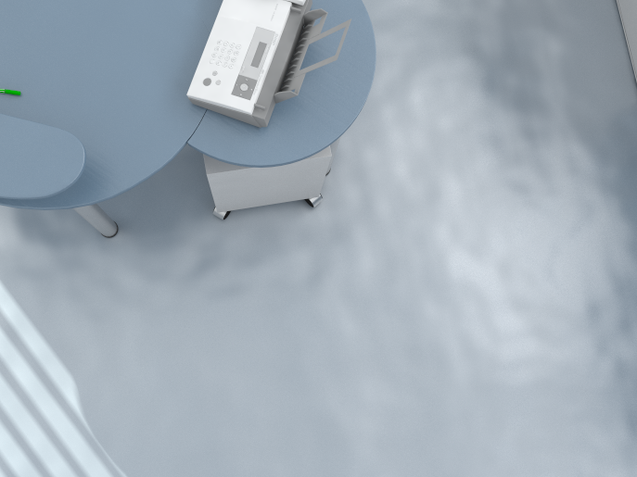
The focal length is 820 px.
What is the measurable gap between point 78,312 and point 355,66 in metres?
1.29

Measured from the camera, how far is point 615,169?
2.99m

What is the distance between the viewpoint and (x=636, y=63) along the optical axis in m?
3.02

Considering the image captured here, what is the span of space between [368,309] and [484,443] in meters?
0.61

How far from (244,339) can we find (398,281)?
0.57 metres

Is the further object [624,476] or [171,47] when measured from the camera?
[624,476]

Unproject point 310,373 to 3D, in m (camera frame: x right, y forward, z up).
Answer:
(-0.03, 2.79, -0.46)

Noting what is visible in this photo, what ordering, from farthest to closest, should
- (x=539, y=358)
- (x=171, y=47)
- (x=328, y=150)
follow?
1. (x=539, y=358)
2. (x=328, y=150)
3. (x=171, y=47)

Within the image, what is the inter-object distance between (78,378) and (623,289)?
1.92 m

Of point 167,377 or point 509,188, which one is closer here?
point 167,377

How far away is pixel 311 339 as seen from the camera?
281 centimetres

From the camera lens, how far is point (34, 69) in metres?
2.13

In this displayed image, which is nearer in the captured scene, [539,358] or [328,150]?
[328,150]

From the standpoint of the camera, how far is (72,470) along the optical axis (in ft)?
8.83

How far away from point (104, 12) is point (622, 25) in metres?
1.93

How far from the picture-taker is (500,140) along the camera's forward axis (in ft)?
9.76

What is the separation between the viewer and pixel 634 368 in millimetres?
2872

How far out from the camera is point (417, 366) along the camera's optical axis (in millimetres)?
2822

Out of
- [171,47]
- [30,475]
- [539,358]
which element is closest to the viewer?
[171,47]

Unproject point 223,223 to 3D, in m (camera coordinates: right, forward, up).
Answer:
(-0.33, 2.86, 0.05)

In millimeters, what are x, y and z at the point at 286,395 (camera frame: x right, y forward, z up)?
(-110, 2777, -532)

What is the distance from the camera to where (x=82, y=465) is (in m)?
2.70

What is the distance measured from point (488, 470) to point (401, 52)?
1.52 m
